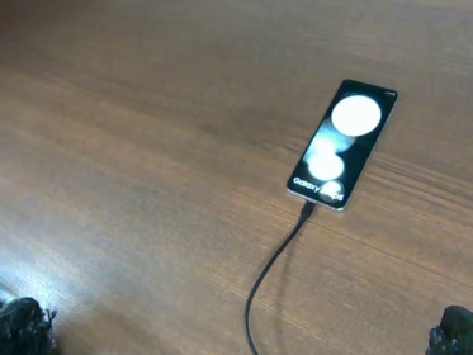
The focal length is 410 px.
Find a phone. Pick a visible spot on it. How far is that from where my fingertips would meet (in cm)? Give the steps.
Where the fingertips would meet: pixel (242, 323), depth ≈ 9.5 cm
Phone: pixel (321, 181), depth ≈ 46.3 cm
Ahead = object depth - fingertip depth = 46.3 - 9.5 = 36.8 cm
Right of the fingertips ≈ 8.7 cm
Down from the fingertips ≈ -2.4 cm
Total distance = √(ahead² + right² + down²) = √(36.8² + 8.7² + (-2.4)²) = 37.9 cm
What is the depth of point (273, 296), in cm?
42.1
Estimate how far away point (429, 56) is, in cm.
50.6
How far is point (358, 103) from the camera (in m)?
0.499
